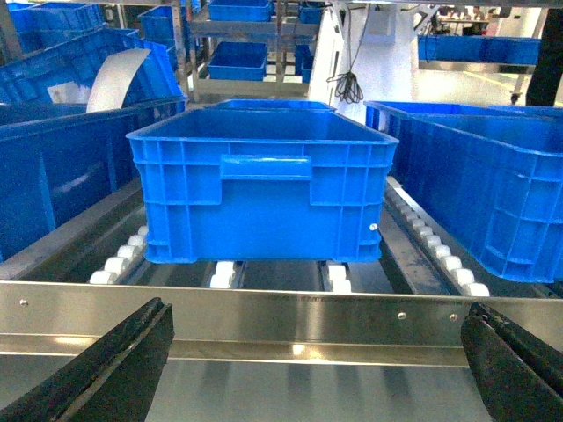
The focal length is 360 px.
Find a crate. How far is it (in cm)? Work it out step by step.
Pixel: (265, 185)
Edges: (141, 182), (385, 181)
Span in the image = sqrt((385 - 141)**2 + (182 - 181)**2) = 244 px
Actual span ~ 29.3 cm
Distance from the camera = focal length * actual span / span in the image = 360 * 29.3 / 244 = 43.2 cm
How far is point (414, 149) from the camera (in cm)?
75.1
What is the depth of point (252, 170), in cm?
40.0
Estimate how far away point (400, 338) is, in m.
0.40
